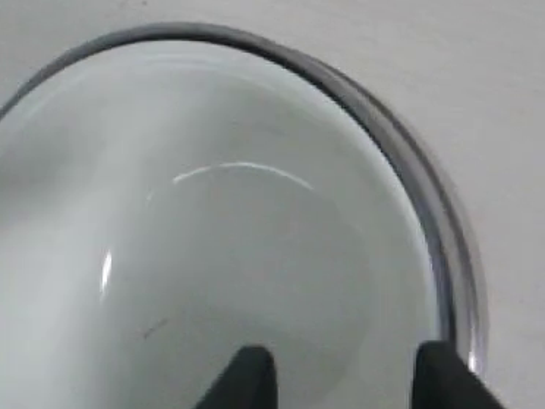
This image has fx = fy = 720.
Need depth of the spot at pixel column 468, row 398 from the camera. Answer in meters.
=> 0.093
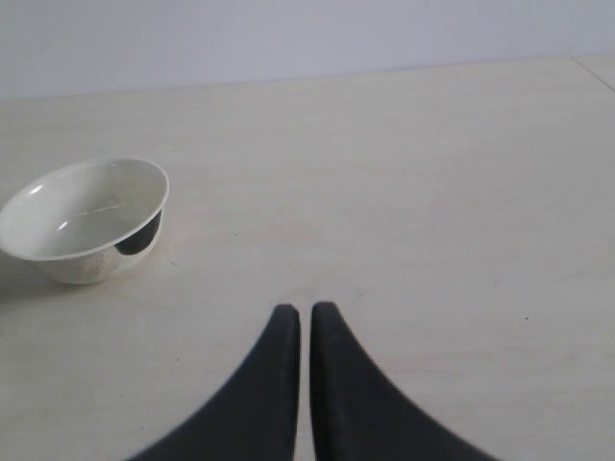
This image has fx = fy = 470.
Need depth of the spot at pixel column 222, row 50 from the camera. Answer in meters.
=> 0.635
